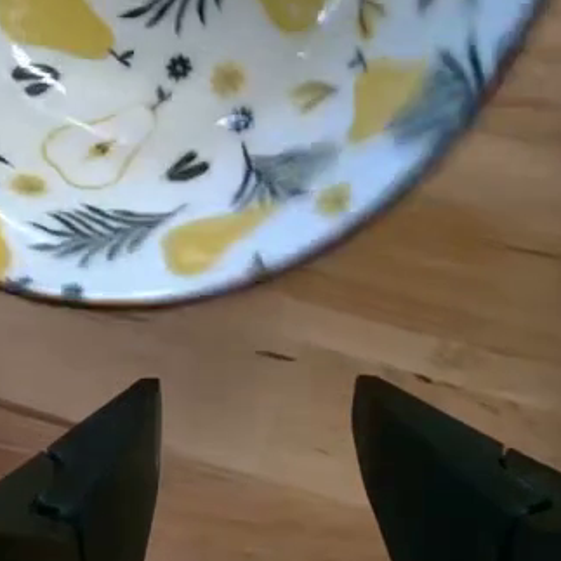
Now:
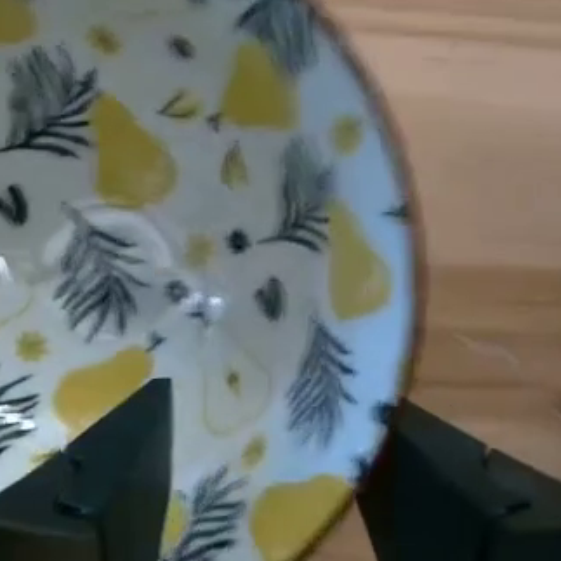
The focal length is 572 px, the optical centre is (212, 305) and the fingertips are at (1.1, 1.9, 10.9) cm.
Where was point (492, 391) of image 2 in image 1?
[517, 111]
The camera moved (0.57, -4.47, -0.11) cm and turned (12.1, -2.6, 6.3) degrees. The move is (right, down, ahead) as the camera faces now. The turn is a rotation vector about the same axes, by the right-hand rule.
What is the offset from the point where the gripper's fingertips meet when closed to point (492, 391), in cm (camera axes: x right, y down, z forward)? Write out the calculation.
In image 1: (517, 111)
Lens distortion: small
Without the rotation = (517, 111) rotated by (-12.1, 2.6, -6.3) degrees = (518, 203)
Shift in y = 203 - 391 = -188 px
Pixels from centre = 203 - 305 = -102 px
Depth = (focal length * move down - pixels from centre * move ahead) / shift = (572 * (-4.47) - (-102) * (-0.11)) / (-188) = (-2556.84 - 11.22) / (-188) = -2568.06 / (-188) = 13.7 cm
Right of the camera = (x - centre x) * depth / focal length = (492 - 212) * 13.7 / 572 = 6.7 cm
Down from the camera = (y - centre y) * depth / focal length = (391 - 305) * 13.7 / 572 = 2.1 cm
Offset = (right, down, depth) - fingertips = (6.7, 2.1, 13.7) - (1.1, 1.9, 10.9) = (5.6, 0.2, 2.8) cm
Between the fingers? no
